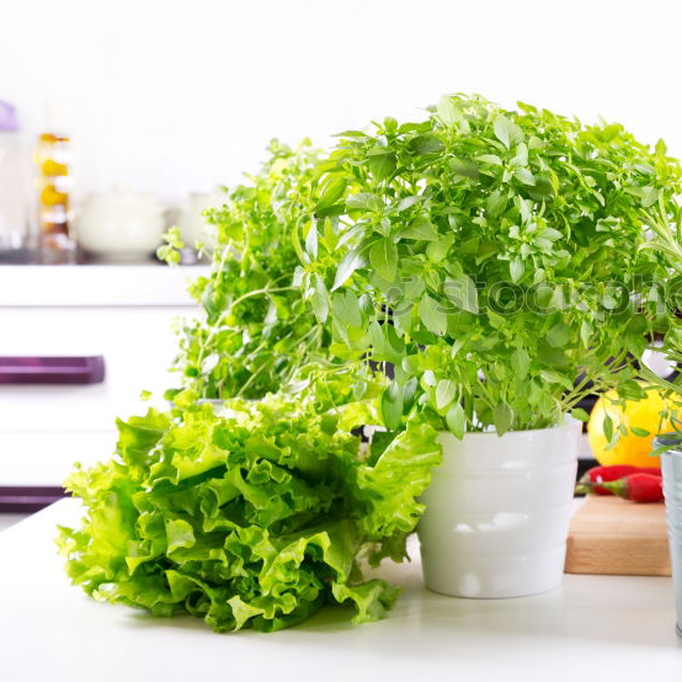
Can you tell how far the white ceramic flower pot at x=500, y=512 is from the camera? ~1071 mm
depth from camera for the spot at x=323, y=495 ~1049 mm
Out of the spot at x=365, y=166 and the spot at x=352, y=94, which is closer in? The spot at x=365, y=166
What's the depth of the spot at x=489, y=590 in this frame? ~1085 mm
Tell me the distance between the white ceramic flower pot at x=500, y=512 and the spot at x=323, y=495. ~108 mm
